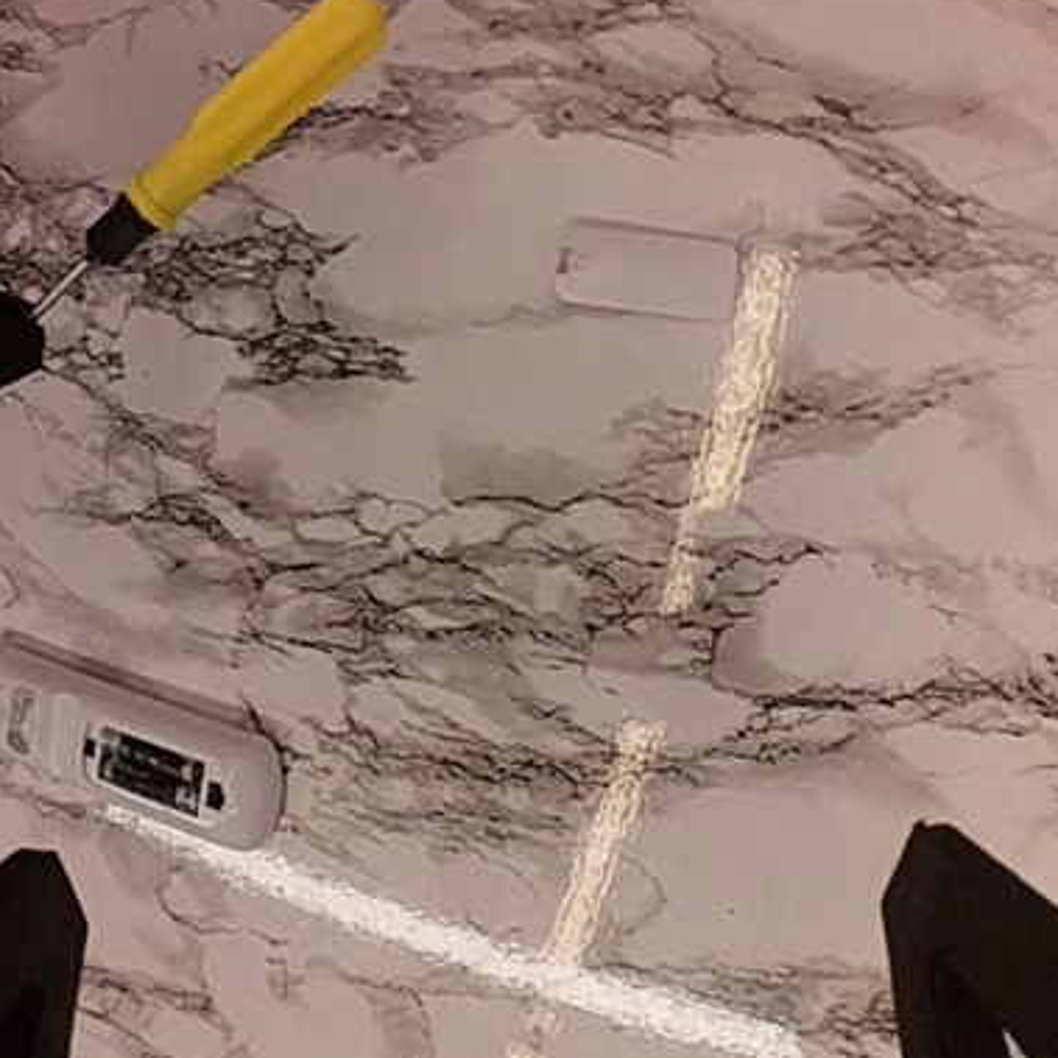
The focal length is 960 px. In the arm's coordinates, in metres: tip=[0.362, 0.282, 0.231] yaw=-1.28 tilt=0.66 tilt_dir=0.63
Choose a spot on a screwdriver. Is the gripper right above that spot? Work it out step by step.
Screwdriver: at (341, 32)
Where the gripper would land: (644, 674)
Gap right in the image: about -0.059 m
Gap up in the image: about 0.167 m
Image right, in the arm's axes = (cos(yaw), sin(yaw)) = (cos(-1.28), sin(-1.28)) = (0.287, -0.958)
Image up, in the arm's axes = (-sin(yaw), cos(yaw)) = (0.958, 0.287)
Move = gap right * image right + gap up * image up = -0.059 * (0.287, -0.958) + 0.167 * (0.958, 0.287) = (0.143, 0.104) m
Goal = tip + move = (0.362, 0.282) + (0.143, 0.104) = (0.505, 0.386) m
Distance to move = sqrt(0.143^2 + 0.104^2) = 0.177 m
Lined up (within 0.02 m)? 0.177 >= 0.02, so no
